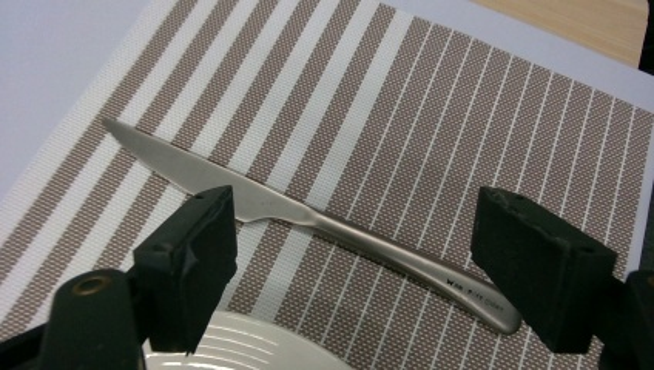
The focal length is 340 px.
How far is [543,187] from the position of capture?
17.8 cm

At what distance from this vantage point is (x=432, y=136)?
18.3 centimetres

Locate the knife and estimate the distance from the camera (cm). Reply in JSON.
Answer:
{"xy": [309, 221], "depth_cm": 16.7}

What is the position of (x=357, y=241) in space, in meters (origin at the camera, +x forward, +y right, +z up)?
(0.163, 0.015, -0.028)

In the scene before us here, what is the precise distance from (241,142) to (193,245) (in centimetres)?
11.6

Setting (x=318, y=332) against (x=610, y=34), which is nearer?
(x=318, y=332)

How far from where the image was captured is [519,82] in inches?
7.64

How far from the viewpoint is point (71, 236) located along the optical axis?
0.537ft

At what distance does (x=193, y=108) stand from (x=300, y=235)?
9.1 centimetres

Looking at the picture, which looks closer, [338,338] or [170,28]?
[338,338]

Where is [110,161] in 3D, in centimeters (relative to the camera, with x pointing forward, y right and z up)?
(17.5, -11.3, 1.2)

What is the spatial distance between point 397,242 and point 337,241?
2.9cm

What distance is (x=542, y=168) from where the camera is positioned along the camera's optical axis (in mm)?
181

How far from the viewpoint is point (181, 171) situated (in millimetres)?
173

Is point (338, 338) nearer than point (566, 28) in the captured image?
Yes

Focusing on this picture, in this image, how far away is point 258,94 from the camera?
0.613 feet

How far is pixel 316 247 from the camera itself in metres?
0.17

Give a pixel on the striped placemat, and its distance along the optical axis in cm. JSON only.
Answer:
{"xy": [431, 131], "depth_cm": 18.4}
